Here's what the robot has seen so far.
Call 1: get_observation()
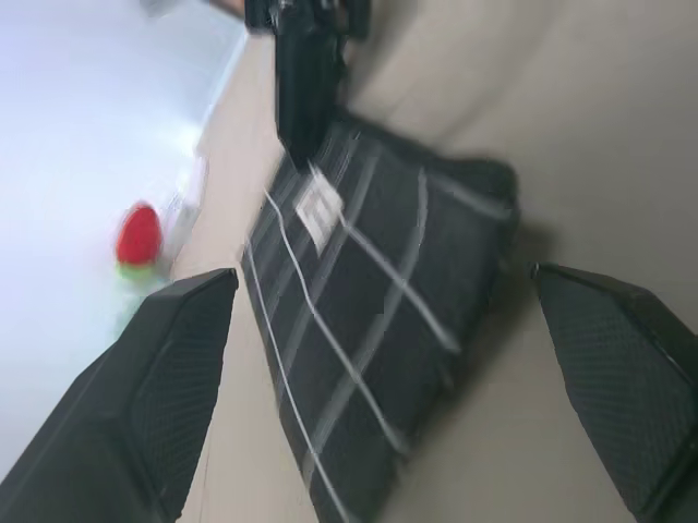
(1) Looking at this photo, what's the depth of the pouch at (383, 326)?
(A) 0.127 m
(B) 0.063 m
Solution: (A) 0.127 m
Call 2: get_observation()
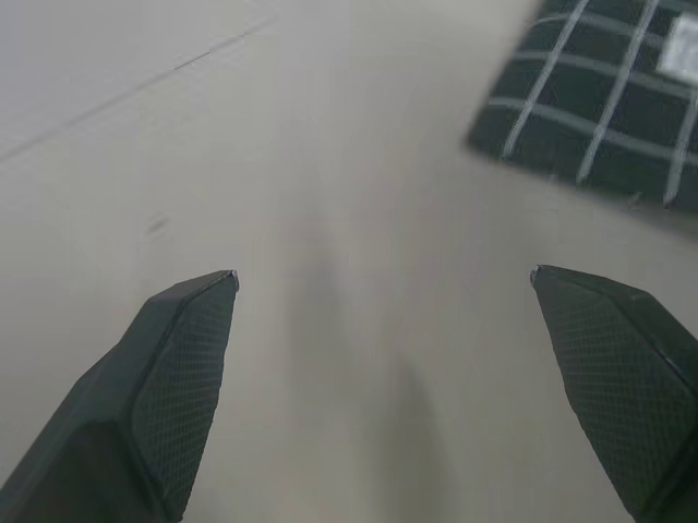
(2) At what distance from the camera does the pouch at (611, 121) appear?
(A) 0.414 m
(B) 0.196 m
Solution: (B) 0.196 m
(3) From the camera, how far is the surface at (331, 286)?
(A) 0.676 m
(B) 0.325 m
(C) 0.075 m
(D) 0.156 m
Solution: (D) 0.156 m
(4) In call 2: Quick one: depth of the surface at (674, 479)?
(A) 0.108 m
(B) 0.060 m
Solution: (B) 0.060 m
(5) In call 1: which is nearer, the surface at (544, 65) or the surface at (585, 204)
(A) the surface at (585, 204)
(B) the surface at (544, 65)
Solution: (A) the surface at (585, 204)
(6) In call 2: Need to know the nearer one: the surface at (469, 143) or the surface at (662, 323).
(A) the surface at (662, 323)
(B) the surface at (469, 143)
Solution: (A) the surface at (662, 323)
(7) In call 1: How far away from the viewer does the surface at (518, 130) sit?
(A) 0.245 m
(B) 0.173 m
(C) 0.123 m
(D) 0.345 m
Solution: (C) 0.123 m
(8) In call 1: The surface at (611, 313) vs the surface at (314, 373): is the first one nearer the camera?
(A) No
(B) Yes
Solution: (B) Yes
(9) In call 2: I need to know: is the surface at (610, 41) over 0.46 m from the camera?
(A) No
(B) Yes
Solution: (A) No
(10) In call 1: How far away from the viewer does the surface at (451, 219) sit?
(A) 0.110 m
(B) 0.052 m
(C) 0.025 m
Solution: (A) 0.110 m
